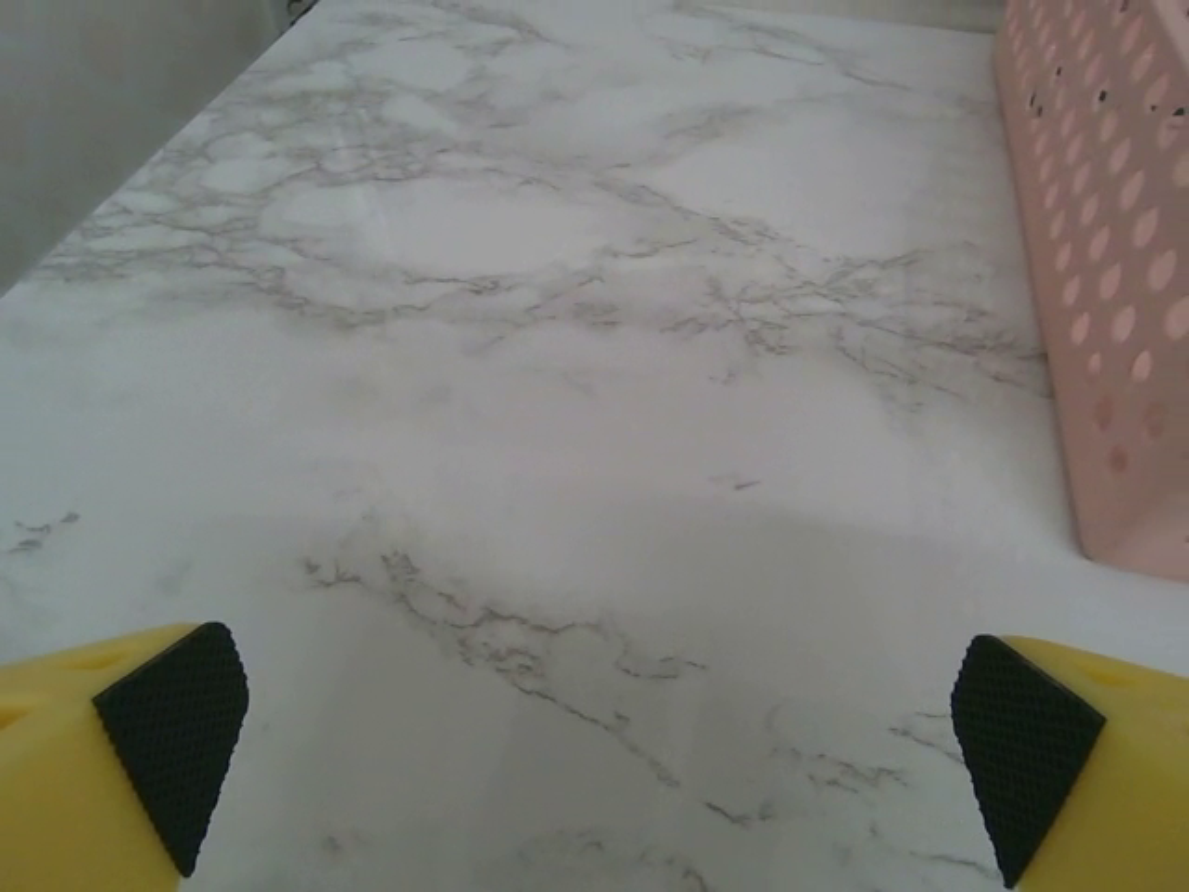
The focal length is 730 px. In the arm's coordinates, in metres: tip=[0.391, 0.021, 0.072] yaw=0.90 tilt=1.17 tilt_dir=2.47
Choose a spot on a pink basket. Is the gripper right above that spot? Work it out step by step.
Pink basket: pixel (1091, 73)
Spot straight below the gripper: (597, 785)
Error right in the image ≈ 0.138 m
Error up in the image ≈ 0.177 m
Image right, in the arm's axes = (cos(yaw), sin(yaw)) = (cos(0.90), sin(0.90)) = (0.622, 0.783)
Image up, in the arm's axes = (-sin(yaw), cos(yaw)) = (-0.783, 0.622)
Move = error right * image right + error up * image up = 0.138 * (0.622, 0.783) + 0.177 * (-0.783, 0.622) = (-0.053, 0.218) m
Goal = tip + move = (0.391, 0.021) + (-0.053, 0.218) = (0.338, 0.239) m
Distance to move = sqrt((-0.053)^2 + 0.218^2) = 0.224 m
Lined up (within 0.02 m)? 0.224 >= 0.02, so no
